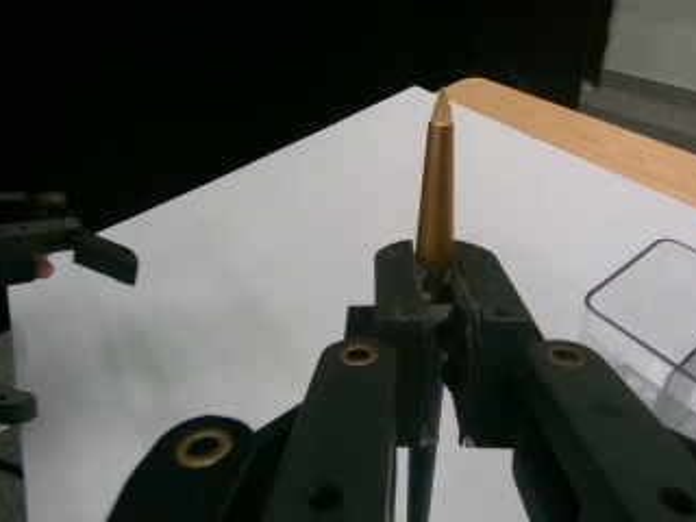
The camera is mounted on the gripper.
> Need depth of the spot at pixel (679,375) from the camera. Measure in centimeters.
16.5 cm
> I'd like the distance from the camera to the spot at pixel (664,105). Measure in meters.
1.577 m
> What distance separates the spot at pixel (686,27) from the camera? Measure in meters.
1.424 m
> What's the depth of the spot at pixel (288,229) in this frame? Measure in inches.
17.4 in
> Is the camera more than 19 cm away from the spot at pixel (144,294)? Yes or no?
yes
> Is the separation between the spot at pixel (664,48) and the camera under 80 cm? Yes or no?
no
